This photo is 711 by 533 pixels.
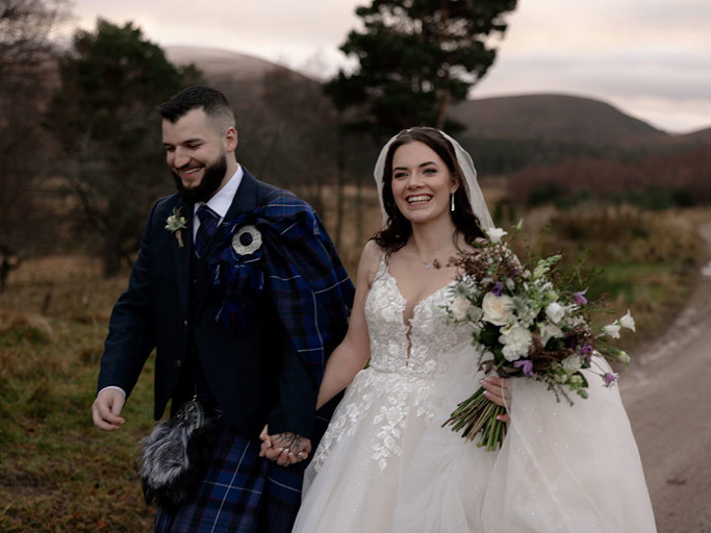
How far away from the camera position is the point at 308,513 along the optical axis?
9.87 ft

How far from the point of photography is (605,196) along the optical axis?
33.6 meters

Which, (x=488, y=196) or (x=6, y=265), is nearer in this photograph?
(x=6, y=265)

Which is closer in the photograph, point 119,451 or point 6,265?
point 119,451

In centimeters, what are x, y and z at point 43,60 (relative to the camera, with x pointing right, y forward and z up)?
(-778, 1762, 512)

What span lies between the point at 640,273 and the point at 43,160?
1511cm

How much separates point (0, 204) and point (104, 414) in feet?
53.7

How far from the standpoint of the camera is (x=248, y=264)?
305 centimetres

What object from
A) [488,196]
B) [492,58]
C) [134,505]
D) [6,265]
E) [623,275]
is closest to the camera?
[134,505]

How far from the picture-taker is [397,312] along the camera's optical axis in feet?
10.9

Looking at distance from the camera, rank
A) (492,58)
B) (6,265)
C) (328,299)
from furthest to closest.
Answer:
(492,58)
(6,265)
(328,299)

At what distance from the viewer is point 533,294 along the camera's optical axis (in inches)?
102

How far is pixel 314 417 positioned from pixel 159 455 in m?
0.73

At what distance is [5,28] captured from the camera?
55.3 ft

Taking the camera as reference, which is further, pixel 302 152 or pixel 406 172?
pixel 302 152

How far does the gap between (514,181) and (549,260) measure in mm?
38784

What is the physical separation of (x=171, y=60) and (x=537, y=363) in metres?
27.7

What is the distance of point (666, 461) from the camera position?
5.66 metres

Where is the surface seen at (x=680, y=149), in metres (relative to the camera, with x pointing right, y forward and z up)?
(29.77, 64.94, 10.73)

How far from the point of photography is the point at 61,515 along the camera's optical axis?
4152mm

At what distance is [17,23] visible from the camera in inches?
666

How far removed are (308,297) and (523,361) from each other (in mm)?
1019

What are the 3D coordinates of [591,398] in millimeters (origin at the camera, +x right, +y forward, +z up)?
(935, 2803, -521)
